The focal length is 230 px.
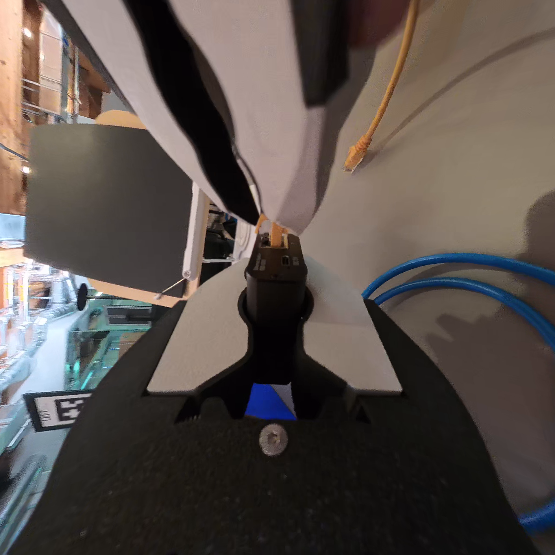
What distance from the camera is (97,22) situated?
5.8 centimetres

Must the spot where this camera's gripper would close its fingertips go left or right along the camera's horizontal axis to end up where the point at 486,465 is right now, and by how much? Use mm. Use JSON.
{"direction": "right", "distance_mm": 45}

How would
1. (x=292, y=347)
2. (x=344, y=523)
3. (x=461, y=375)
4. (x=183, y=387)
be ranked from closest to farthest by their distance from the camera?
(x=344, y=523), (x=183, y=387), (x=292, y=347), (x=461, y=375)

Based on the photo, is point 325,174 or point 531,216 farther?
point 531,216

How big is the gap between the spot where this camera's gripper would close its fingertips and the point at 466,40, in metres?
0.196

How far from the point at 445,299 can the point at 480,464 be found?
0.421 feet

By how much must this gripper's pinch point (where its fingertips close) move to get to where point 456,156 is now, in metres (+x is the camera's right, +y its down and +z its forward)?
(0.121, -0.071, 0.012)

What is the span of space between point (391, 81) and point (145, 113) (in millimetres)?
193

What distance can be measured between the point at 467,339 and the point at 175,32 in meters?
0.191

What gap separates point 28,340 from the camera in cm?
395.3

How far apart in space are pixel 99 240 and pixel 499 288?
22.74 inches

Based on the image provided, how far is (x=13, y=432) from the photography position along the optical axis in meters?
3.615

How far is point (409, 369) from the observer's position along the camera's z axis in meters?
0.067

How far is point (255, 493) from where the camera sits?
0.137 feet

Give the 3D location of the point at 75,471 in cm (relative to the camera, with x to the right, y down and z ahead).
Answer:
(-4.1, 4.0, 4.8)

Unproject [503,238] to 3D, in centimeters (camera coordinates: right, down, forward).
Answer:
(12.6, -2.2, 13.0)

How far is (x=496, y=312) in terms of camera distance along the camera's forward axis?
0.427 feet

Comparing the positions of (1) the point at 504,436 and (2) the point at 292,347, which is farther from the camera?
(1) the point at 504,436

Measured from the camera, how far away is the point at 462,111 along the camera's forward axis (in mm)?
155

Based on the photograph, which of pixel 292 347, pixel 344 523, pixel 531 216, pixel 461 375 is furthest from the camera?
pixel 461 375

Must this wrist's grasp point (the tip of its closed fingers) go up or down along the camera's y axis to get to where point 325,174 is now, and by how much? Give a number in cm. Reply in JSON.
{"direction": "up", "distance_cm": 2.0}

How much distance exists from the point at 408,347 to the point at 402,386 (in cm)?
1.5

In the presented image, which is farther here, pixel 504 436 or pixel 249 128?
pixel 504 436

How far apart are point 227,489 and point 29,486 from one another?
6.836 meters

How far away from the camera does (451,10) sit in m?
0.167

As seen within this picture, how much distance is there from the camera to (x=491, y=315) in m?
0.132

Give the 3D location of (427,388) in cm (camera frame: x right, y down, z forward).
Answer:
(4.0, 3.0, 6.3)
